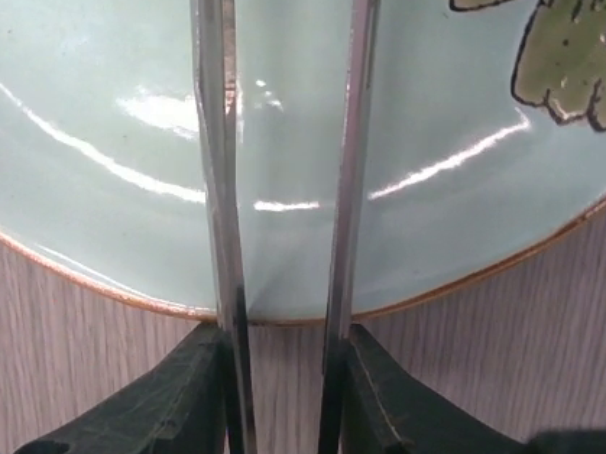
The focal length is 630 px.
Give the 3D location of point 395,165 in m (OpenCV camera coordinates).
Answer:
(0.020, -0.014, 0.140)

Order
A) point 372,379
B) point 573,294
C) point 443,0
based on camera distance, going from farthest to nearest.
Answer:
point 573,294
point 443,0
point 372,379

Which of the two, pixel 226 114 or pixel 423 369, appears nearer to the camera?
pixel 226 114

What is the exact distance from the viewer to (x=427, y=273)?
138 mm

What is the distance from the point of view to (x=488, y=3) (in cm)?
13.0

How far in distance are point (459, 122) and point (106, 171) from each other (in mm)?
79

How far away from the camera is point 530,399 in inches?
6.45

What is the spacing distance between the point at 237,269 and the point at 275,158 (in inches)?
1.05

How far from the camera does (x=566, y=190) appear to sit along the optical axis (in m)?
0.131

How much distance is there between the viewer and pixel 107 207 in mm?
141

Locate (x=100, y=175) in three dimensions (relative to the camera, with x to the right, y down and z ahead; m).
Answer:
(-0.046, -0.012, 0.142)

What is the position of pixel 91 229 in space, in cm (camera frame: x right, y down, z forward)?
(-4.8, 0.1, 14.0)

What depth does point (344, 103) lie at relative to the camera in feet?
0.452

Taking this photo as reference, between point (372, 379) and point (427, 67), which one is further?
point (427, 67)

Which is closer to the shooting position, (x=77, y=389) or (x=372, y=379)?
(x=372, y=379)

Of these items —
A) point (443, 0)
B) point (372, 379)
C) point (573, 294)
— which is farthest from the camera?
point (573, 294)

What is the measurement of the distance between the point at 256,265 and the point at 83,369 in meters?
0.062

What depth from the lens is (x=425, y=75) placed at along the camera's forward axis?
135mm

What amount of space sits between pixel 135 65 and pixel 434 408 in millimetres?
96

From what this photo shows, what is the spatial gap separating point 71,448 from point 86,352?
0.100m

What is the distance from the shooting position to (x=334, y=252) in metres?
0.141

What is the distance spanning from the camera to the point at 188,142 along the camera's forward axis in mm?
141
